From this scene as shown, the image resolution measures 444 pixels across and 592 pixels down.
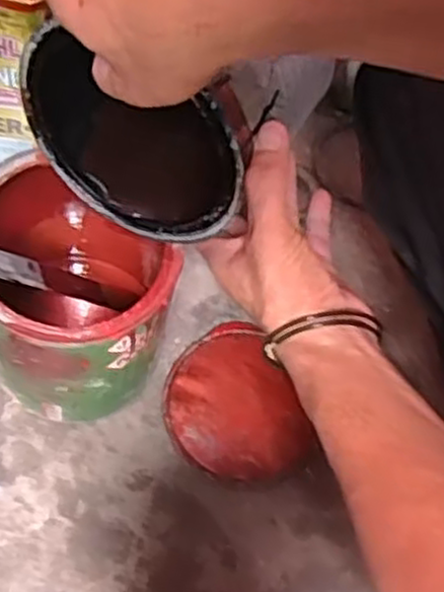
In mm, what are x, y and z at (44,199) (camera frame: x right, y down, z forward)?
(-149, -79, 632)

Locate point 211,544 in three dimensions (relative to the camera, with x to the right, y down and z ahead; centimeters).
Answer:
(-1.0, 21.7, 65.3)

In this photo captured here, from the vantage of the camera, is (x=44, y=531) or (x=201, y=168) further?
(x=44, y=531)

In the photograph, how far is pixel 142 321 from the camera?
0.537 metres

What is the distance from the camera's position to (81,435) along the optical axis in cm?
67.8

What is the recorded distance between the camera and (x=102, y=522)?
64.8 centimetres

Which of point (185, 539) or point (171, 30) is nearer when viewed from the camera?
point (171, 30)

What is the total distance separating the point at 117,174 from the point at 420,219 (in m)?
0.209

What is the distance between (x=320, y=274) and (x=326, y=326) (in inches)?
1.24

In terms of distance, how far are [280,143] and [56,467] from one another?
14.44 inches

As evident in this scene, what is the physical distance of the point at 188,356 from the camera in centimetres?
71.5

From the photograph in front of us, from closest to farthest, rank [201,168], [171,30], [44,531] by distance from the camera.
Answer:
[171,30], [201,168], [44,531]

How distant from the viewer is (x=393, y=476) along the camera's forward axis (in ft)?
1.109

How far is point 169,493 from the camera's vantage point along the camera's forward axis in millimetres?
668

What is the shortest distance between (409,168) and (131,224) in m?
0.191

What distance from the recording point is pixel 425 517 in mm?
313

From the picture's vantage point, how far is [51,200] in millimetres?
636

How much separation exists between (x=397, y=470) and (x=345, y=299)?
135mm

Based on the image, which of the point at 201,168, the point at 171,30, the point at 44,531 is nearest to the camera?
the point at 171,30

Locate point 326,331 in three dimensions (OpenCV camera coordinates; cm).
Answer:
(5.7, 2.1, 43.1)

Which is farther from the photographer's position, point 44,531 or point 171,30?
point 44,531

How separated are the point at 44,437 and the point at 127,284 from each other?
0.166m

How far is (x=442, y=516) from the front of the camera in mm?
311
